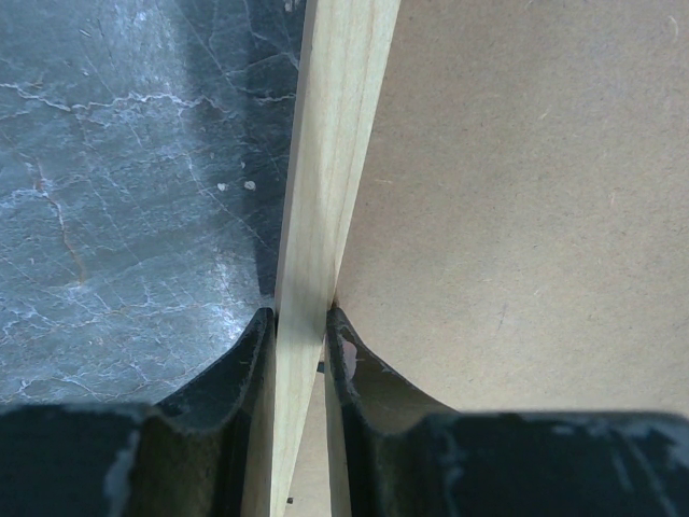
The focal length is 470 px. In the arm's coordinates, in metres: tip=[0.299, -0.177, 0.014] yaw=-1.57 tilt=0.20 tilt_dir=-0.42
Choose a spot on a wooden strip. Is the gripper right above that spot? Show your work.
Wooden strip: at (348, 29)
Spot straight below the gripper: (300, 318)
Gap right in the picture ≈ 0.011 m
Gap up in the picture ≈ 0.085 m
Picture right, in the arm's axes = (cos(yaw), sin(yaw)) = (cos(-1.57), sin(-1.57)) = (0.001, -1.000)
Picture up, in the arm's axes = (-sin(yaw), cos(yaw)) = (1.000, 0.001)
Move = gap right × picture right + gap up × picture up = 0.011 × (0.001, -1.000) + 0.085 × (1.000, 0.001) = (0.085, -0.011) m
New position = tip + move = (0.299, -0.177) + (0.085, -0.011) = (0.384, -0.188) m
Length of the move = √(0.085² + (-0.011)²) = 0.086 m
Lined up (within 0.02 m)? 0.086 ≥ 0.02, so no
